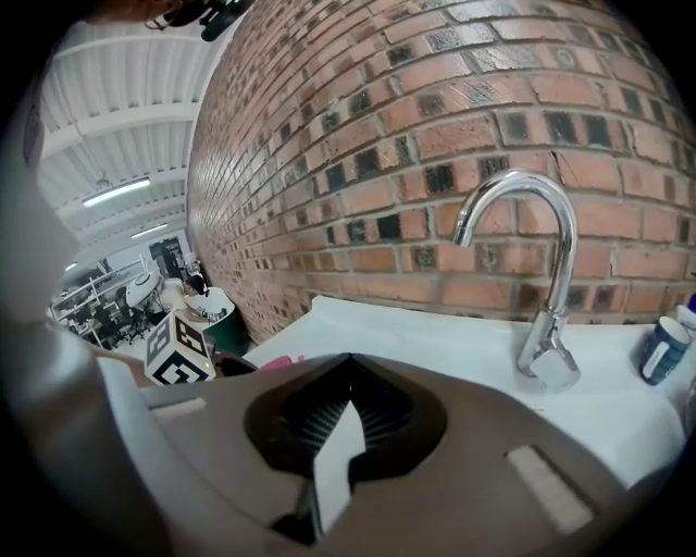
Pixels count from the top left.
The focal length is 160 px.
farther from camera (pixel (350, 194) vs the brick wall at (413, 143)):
pixel (350, 194)
